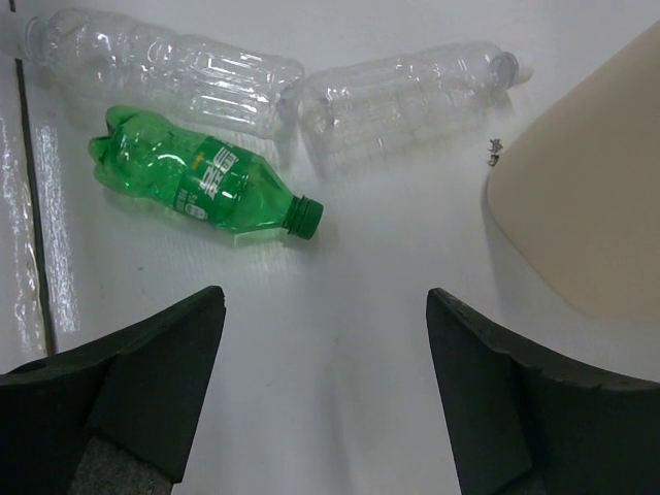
**Question:** Before I go further, how long is the bottle at [217, 183], in millimeters? A rough figure will do. Reply in plain English.
**Answer:** around 158 millimeters

